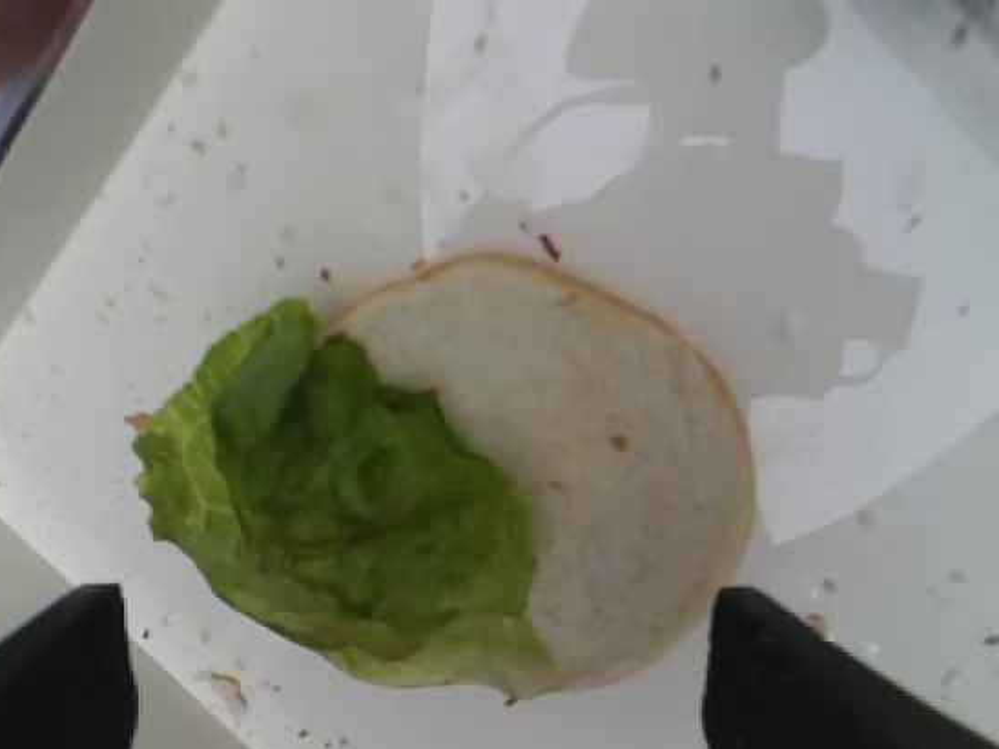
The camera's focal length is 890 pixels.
| the lettuce L/R of the jaws | left |
| the lettuce ahead of fingertips along the gripper's axis | 4.4 centimetres |
